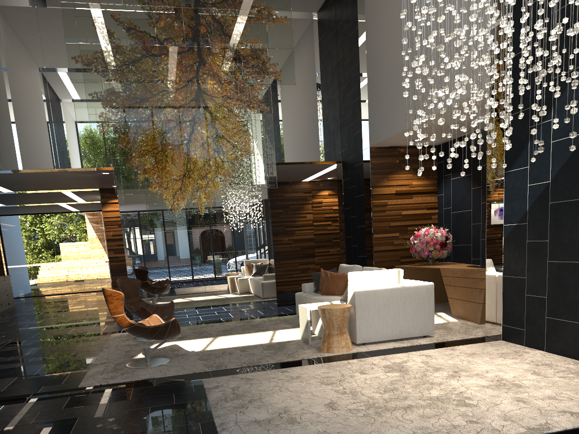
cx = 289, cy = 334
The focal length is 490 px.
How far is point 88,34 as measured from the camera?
24.6 ft

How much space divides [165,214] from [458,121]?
4.77 m

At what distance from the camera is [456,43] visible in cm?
350

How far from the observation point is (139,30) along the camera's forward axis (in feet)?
25.1

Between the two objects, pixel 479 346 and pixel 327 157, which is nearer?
pixel 479 346

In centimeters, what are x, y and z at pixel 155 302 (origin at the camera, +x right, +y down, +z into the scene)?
(-255, -60, 929)

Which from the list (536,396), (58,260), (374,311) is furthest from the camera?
(58,260)

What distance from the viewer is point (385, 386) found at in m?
4.16

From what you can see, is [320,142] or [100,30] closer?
[100,30]

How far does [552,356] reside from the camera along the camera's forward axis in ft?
15.6

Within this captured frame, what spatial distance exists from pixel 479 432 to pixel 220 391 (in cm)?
220

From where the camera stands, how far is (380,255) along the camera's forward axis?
8777mm

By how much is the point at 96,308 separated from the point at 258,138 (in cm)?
615

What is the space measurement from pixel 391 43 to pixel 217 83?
2827 mm

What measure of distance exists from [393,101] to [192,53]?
11.0 ft

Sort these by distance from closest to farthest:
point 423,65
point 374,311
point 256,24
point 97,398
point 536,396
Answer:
point 536,396
point 423,65
point 97,398
point 374,311
point 256,24

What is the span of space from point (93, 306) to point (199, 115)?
20.6ft

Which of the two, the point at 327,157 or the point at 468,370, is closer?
the point at 468,370

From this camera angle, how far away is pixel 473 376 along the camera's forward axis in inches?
169

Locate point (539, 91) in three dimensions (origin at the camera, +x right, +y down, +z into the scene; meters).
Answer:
(1.91, -1.85, 3.72)

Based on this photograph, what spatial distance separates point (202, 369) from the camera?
17.0 feet

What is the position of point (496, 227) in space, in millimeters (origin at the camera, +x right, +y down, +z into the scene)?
(2328, -1198, 5476)

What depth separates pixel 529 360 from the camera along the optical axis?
15.4 ft
